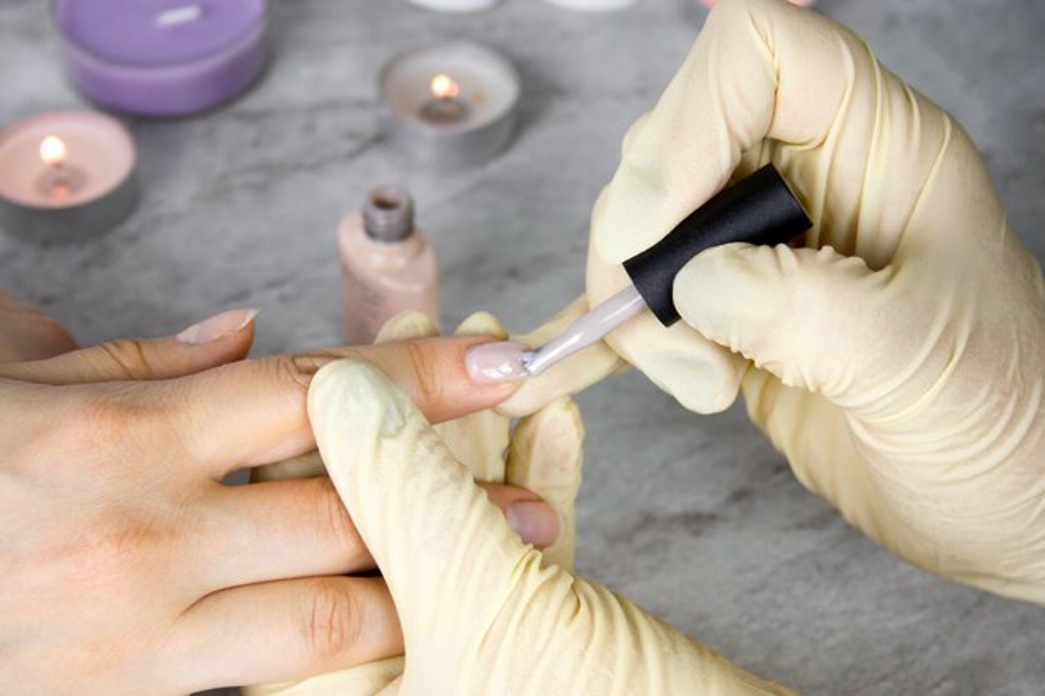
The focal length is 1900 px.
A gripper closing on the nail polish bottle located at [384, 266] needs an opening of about 2.5 cm.
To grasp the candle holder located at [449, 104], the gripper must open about 4.0 cm.
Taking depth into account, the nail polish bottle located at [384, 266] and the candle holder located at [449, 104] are 9.2 cm apart.
